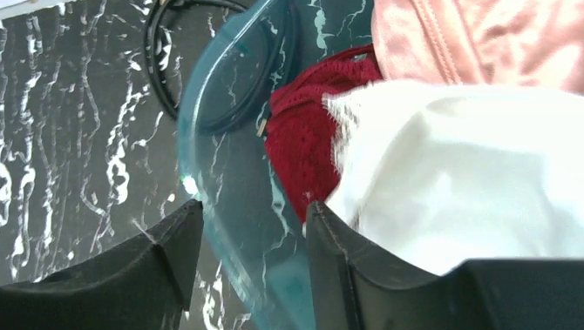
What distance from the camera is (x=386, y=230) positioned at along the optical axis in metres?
0.144

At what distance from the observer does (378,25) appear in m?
0.168

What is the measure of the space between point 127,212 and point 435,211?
0.919 ft

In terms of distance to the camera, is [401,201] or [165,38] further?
[165,38]

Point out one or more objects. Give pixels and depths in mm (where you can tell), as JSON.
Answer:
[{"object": "red knit", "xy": [307, 133], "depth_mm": 230}, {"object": "pink satin garment", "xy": [529, 11], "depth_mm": 169}, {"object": "white cloth", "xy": [494, 168]}, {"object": "blue basket", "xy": [198, 117], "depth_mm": 212}]

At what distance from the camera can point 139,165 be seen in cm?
32.9

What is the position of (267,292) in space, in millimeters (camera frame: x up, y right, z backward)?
(-67, -13, -199)

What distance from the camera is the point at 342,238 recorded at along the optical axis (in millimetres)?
100

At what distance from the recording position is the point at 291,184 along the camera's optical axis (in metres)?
0.247

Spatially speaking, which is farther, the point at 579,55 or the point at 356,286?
the point at 579,55

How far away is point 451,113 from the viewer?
12.3 cm

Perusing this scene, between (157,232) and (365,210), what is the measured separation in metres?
0.075

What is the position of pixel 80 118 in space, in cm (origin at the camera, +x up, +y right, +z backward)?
(4.5, -20.7, -35.7)

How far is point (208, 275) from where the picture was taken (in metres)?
0.302

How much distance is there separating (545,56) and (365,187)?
0.102 metres

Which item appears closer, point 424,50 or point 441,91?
point 441,91

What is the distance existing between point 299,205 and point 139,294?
177 mm

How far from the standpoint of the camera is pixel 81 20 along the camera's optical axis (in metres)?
0.361
